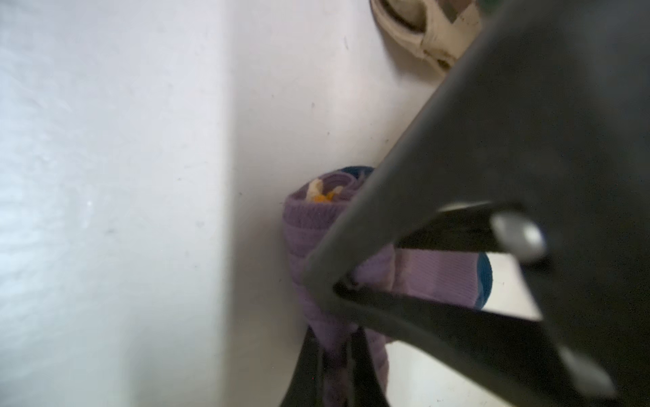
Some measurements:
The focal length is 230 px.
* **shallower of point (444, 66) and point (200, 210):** Point (200, 210).
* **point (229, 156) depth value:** 3.1 in.
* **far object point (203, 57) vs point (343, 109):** Point (343, 109).
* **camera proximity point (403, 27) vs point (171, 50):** Point (171, 50).
